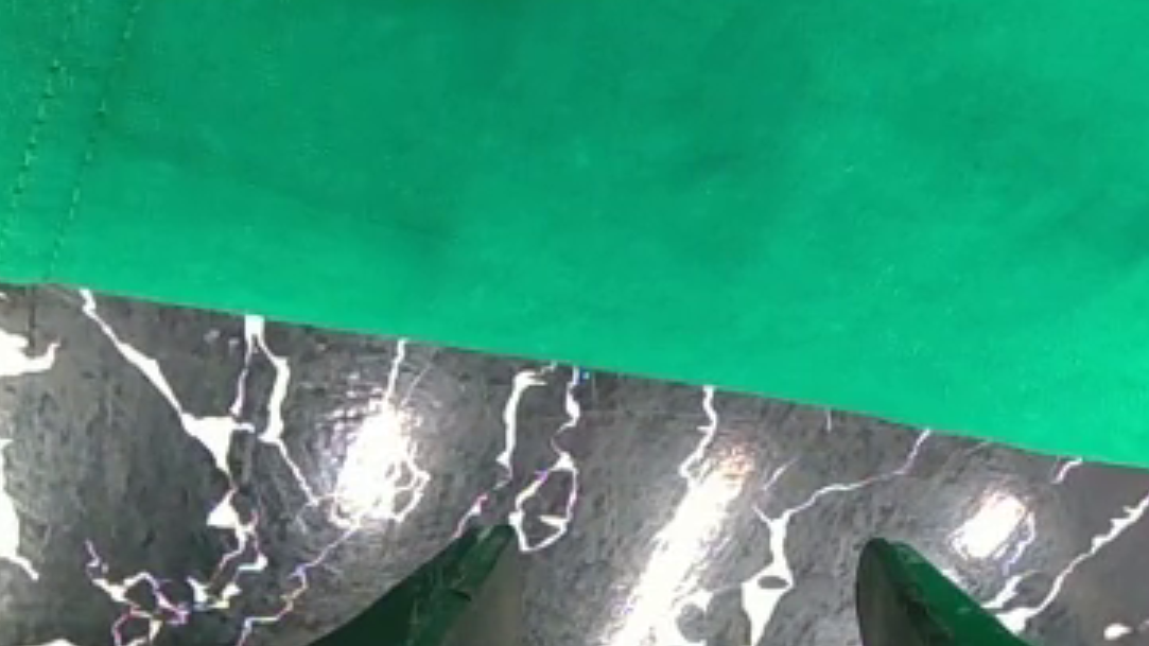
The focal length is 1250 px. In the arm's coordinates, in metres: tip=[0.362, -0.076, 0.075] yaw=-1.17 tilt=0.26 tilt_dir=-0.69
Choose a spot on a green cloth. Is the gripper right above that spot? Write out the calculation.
Green cloth: at (1141, 42)
Going straight down, the gripper lands at: (620, 316)
Gap right in the image ≈ 0.072 m
Gap up in the image ≈ 0.038 m
Image right, in the arm's axes = (cos(yaw), sin(yaw)) = (cos(-1.17), sin(-1.17)) = (0.390, -0.921)
Image up, in the arm's axes = (-sin(yaw), cos(yaw)) = (0.921, 0.390)
Move = gap right · image right + gap up · image up = 0.072 · (0.390, -0.921) + 0.038 · (0.921, 0.390) = (0.063, -0.051) m
Target = tip + move = (0.362, -0.076) + (0.063, -0.051) = (0.425, -0.127) m
Length of the move = √(0.063² + (-0.051)²) = 0.081 m
Lined up (within 0.02 m)? 0.081 ≥ 0.02, so no
